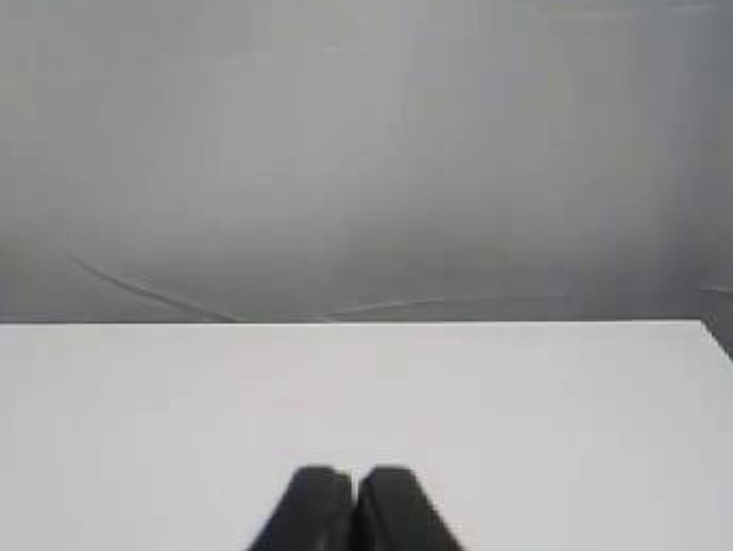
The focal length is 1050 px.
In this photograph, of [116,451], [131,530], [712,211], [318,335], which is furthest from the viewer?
[712,211]

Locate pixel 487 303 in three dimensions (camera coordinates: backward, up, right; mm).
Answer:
(-821, -22, 94)

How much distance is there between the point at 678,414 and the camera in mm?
607

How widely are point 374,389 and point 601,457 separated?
141mm

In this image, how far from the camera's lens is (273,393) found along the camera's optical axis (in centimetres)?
62.4

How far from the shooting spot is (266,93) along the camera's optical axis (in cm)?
76.7

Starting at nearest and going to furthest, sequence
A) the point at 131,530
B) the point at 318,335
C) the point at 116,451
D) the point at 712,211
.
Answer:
the point at 131,530 → the point at 116,451 → the point at 318,335 → the point at 712,211

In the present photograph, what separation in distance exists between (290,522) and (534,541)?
412 millimetres

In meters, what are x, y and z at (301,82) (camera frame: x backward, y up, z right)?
(-0.765, 0.139, -0.047)

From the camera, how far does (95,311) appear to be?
81.6 cm

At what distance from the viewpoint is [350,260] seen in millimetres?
808

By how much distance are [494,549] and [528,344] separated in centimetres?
23.0

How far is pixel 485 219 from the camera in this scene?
799mm

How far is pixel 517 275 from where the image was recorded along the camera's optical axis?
81.4 centimetres

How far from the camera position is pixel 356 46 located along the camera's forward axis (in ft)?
2.487

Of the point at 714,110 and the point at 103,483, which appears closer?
the point at 103,483

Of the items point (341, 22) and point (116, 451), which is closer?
point (116, 451)

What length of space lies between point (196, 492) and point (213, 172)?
0.320m

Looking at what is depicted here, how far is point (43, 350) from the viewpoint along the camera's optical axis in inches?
26.61

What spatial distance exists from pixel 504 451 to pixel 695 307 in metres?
0.323

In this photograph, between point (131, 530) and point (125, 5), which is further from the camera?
point (125, 5)

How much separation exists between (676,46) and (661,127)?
2.28 inches

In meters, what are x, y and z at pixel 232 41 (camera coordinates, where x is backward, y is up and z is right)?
(-0.755, 0.166, -0.095)
